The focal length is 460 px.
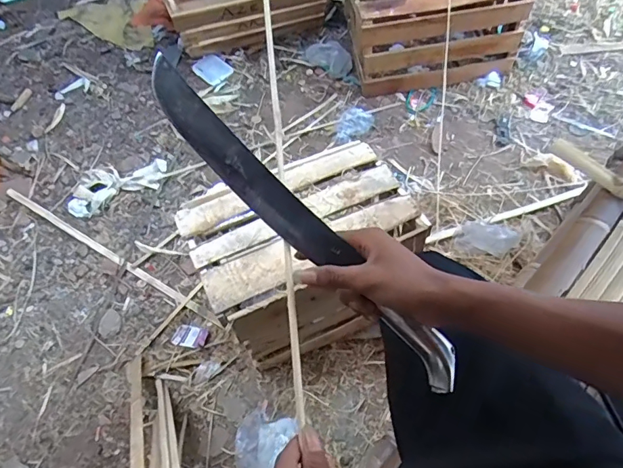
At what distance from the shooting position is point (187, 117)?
1.410 ft

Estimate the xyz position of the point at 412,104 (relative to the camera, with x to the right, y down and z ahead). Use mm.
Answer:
(414, -530, 1888)

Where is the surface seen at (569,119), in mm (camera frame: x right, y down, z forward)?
(1005, -445, 1802)

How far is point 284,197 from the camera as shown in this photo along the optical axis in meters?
0.437

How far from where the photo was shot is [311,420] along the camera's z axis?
119.7cm

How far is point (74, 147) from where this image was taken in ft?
5.996

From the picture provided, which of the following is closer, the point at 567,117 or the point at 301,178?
the point at 301,178

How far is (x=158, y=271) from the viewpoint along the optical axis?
1.493 m

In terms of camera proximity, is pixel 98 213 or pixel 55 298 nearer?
pixel 55 298

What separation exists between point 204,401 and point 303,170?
0.680 metres

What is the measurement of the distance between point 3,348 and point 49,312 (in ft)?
0.510

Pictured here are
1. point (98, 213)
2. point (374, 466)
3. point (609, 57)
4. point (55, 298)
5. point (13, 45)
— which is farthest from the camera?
point (13, 45)

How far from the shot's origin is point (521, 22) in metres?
1.743

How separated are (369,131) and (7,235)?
135.8 centimetres

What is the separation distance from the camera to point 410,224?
1.062m

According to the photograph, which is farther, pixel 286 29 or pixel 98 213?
pixel 286 29

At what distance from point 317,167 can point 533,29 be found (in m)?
1.486

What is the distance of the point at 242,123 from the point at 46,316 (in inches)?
38.39

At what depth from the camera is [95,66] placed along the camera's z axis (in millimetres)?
2090

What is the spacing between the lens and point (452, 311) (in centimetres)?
39.3

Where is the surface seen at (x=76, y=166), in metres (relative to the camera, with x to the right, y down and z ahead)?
(-0.902, -0.258, 1.770)

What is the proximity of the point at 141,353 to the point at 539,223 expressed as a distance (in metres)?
1.321

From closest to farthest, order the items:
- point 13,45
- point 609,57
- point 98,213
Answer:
point 98,213, point 609,57, point 13,45
